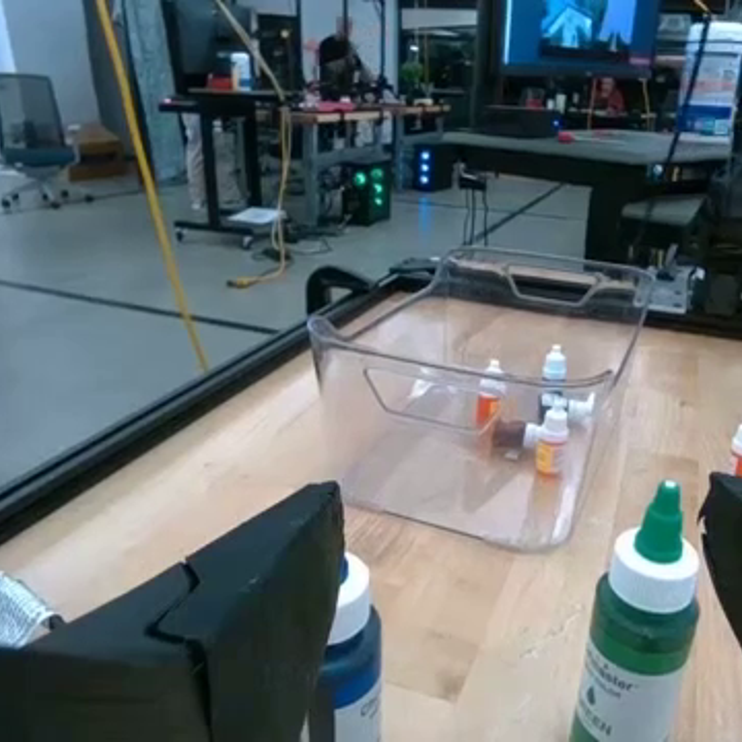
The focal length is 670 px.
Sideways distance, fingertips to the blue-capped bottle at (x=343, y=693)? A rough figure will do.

Left 5 centimetres

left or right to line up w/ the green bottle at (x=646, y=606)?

Right

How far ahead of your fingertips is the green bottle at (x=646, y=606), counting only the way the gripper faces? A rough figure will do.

About 8 centimetres

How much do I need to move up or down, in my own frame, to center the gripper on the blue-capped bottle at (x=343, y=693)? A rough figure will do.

Down 11 centimetres

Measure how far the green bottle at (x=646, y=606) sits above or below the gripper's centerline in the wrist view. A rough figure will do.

Down 8 centimetres

